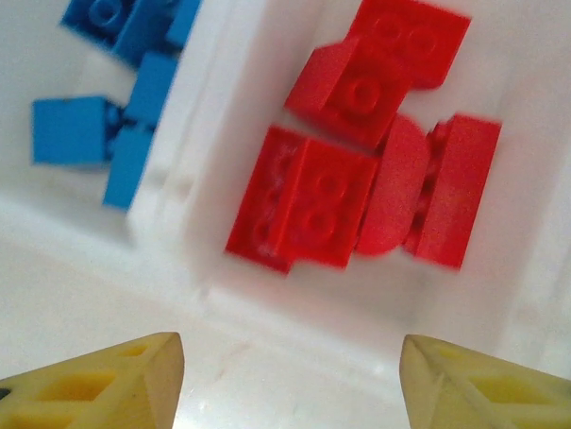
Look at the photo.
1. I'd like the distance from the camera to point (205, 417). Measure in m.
About 0.199 m
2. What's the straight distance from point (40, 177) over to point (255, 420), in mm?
About 173 mm
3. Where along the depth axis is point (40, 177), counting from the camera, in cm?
About 19.7 cm
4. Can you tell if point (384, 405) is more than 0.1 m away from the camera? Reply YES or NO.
YES
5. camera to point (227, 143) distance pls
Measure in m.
About 0.128 m
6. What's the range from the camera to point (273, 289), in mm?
About 161 mm
